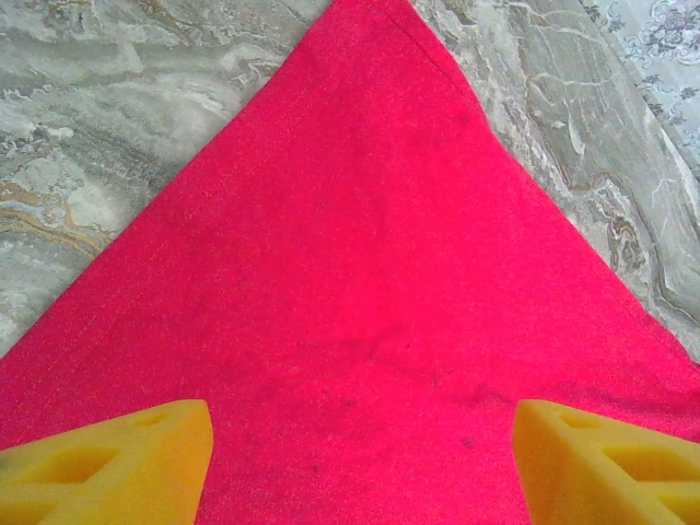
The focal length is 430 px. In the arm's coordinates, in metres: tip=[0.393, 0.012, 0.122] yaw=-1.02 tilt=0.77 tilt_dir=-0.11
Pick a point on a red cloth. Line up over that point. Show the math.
Red cloth: pixel (353, 276)
Spot straight below the gripper: (237, 375)
Offset right in the image ≈ 0.056 m
Offset up in the image ≈ 0.045 m
Image right, in the arm's axes = (cos(yaw), sin(yaw)) = (cos(-1.02), sin(-1.02)) = (0.523, -0.852)
Image up, in the arm's axes = (-sin(yaw), cos(yaw)) = (0.852, 0.523)
Move = offset right × image right + offset up × image up = 0.056 × (0.523, -0.852) + 0.045 × (0.852, 0.523) = (0.068, -0.024) m
Goal = tip + move = (0.393, 0.012) + (0.068, -0.024) = (0.461, -0.012) m
Length of the move = √(0.068² + (-0.024)²) = 0.072 m
Lined up before the move (within 0.02 m)? 0.072 ≥ 0.02, so no
